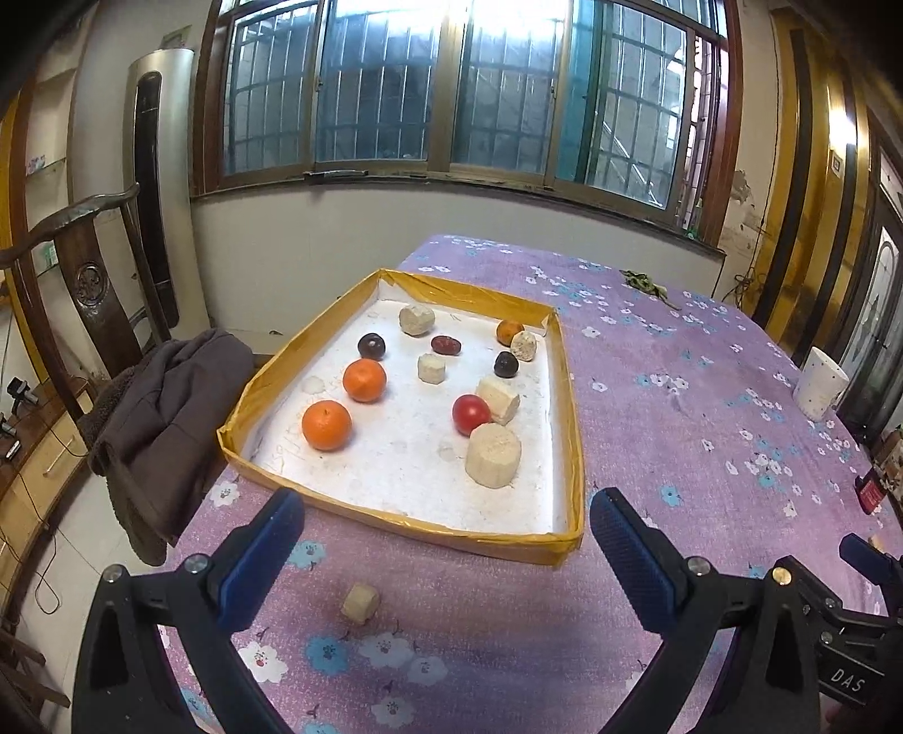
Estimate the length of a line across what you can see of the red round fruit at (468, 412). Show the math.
Real size ~ 2.8 cm
Edge pixels: (454, 422), (485, 402)
Apparent size = sqrt((485 - 454)**2 + (422 - 402)**2) = 37 px
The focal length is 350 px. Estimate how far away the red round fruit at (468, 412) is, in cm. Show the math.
Depth = focal length * real size / apparent size = 350 * 2.8 / 37 = 26.5 cm
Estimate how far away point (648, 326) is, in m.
0.50
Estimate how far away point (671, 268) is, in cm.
126.8
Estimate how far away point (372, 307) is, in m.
0.42
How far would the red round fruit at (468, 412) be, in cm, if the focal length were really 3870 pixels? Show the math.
Depth = focal length * real size / apparent size = 3870 * 2.8 / 37 = 292.9 cm
